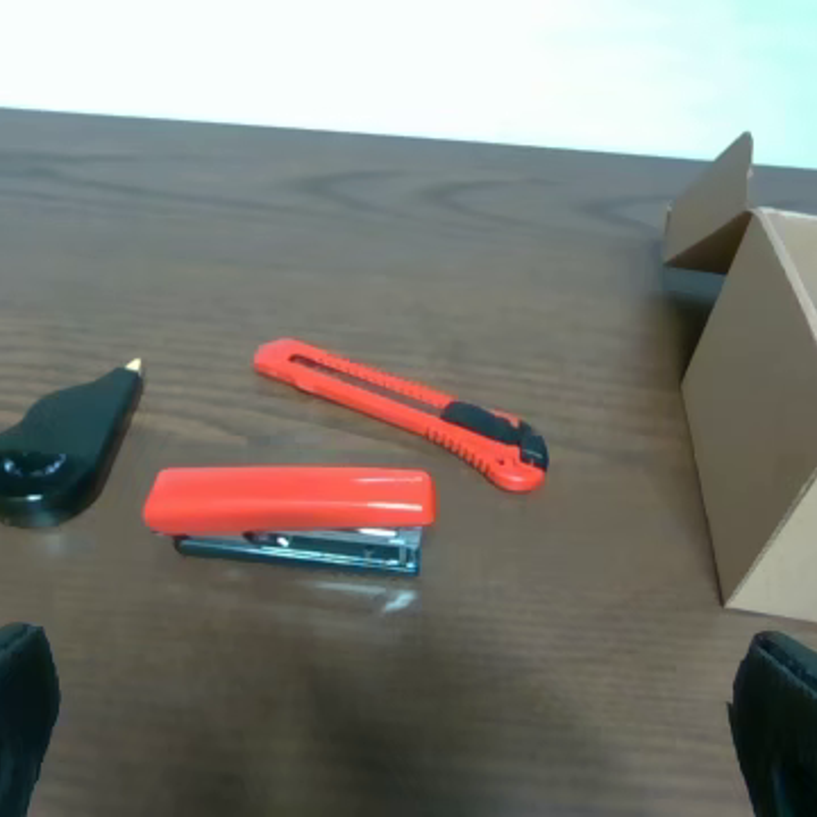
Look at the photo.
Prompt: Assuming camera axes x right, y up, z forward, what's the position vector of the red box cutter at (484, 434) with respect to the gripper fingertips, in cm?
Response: (4.1, 2.3, 22.5)

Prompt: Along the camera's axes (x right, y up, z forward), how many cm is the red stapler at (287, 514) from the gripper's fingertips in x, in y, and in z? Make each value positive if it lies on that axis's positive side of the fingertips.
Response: (-3.6, -0.2, 16.1)

